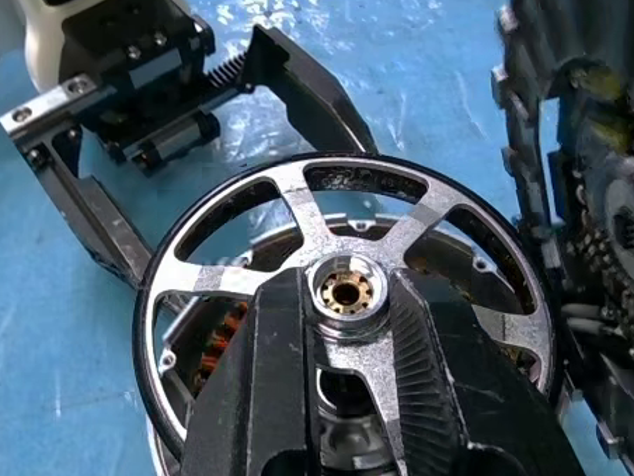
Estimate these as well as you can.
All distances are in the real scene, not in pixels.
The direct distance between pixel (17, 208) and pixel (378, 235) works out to 21.3 cm.
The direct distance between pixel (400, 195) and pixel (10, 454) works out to 16.0 cm.
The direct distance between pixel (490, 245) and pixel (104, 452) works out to 14.3 cm.
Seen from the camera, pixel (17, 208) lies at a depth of 25.9 cm.
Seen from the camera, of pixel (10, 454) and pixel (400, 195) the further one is pixel (10, 454).
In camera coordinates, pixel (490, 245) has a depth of 11.5 cm.
